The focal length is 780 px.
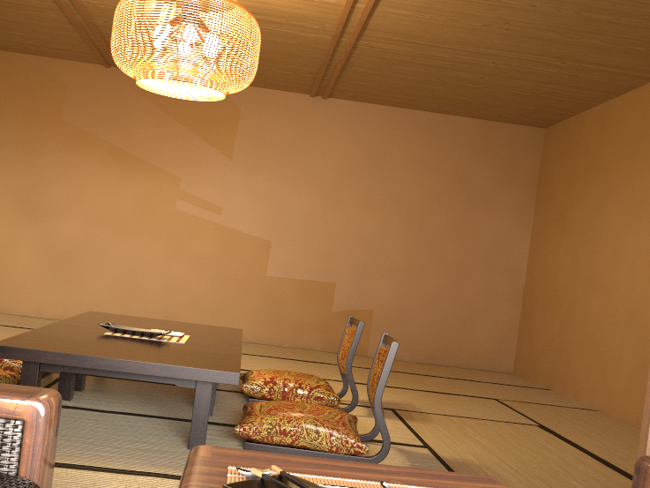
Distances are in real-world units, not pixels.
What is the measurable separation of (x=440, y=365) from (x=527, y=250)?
57.9 inches

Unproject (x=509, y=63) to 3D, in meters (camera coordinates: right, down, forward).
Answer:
(1.37, -1.33, 5.93)

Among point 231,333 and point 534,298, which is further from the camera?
point 534,298

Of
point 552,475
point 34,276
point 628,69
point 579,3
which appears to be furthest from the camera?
point 34,276

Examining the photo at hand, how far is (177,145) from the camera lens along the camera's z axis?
7.65 metres

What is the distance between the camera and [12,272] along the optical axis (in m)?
7.47

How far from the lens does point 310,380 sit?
14.9ft

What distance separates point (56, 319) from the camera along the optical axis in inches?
295

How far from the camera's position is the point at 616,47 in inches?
207

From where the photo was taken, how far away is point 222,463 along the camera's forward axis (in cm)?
118

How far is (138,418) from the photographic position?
12.0 feet

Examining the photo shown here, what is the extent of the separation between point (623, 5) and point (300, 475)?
4.14 metres

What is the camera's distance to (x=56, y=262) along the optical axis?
7514 mm

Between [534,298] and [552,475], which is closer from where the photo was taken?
[552,475]

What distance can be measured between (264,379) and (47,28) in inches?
151

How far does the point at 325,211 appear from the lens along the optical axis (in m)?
7.78

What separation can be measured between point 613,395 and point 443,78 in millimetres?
2853

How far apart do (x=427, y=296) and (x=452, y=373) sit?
36.4 inches

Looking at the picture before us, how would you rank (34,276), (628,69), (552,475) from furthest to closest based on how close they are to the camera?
1. (34,276)
2. (628,69)
3. (552,475)

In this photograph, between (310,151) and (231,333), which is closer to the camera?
(231,333)

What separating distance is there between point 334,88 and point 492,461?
4480 mm

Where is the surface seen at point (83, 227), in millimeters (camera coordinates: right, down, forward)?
(-2346, -162, 7548)

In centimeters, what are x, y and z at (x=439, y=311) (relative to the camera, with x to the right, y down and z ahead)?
(115, 68, 788)
